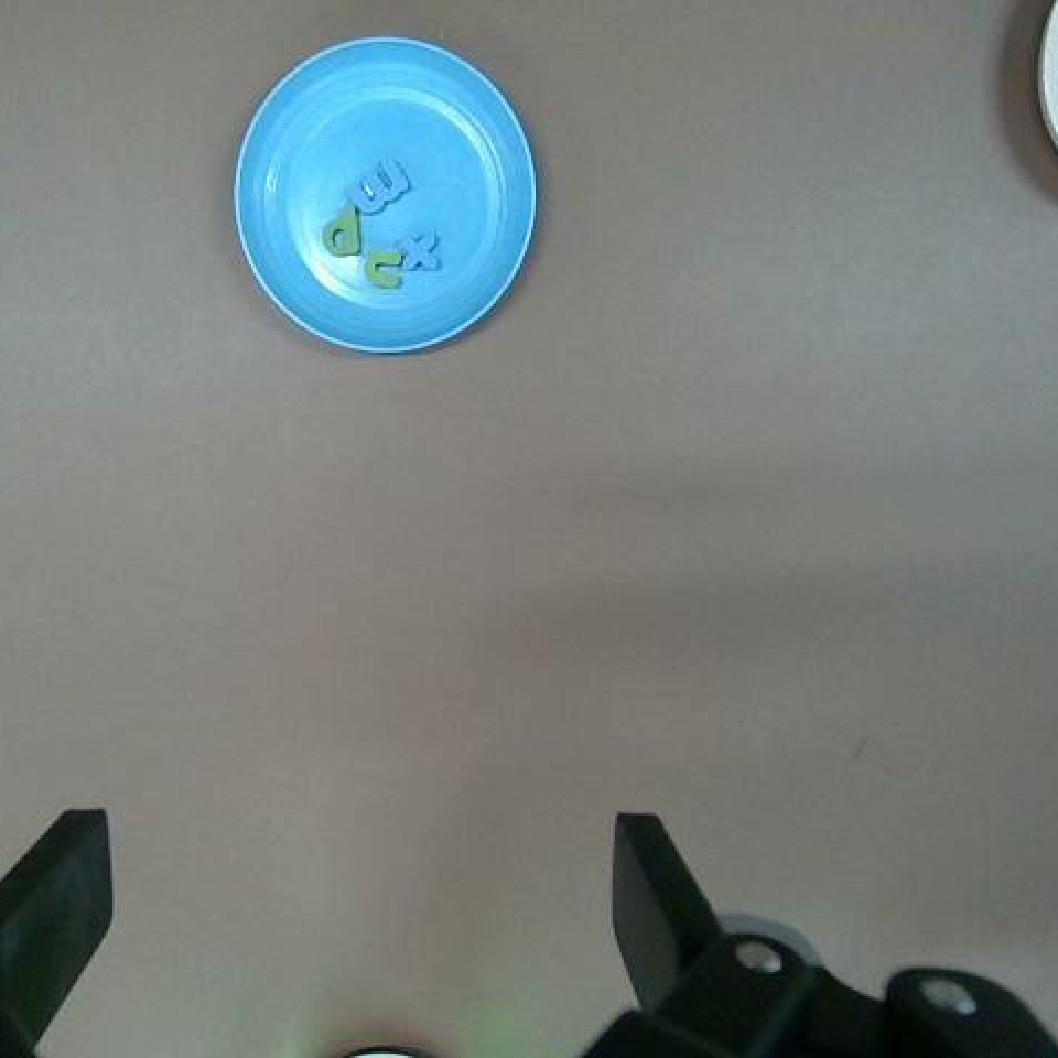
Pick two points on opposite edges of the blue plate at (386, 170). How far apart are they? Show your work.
True size ≈ 19.8 cm
Opposite edges: (236, 195), (534, 195)
Size in the image = 534 − 236 = 298 px
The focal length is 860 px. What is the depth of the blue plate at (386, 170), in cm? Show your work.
Depth = focal length × true size ÷ size in the image = 860 × 19.8 ÷ 298 = 57.1 cm
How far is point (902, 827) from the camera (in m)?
0.664
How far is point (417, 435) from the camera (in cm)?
61.5
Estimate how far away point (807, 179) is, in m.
0.582
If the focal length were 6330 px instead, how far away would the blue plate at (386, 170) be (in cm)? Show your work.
Depth = focal length × true size ÷ size in the image = 6330 × 19.8 ÷ 298 = 420.6 cm
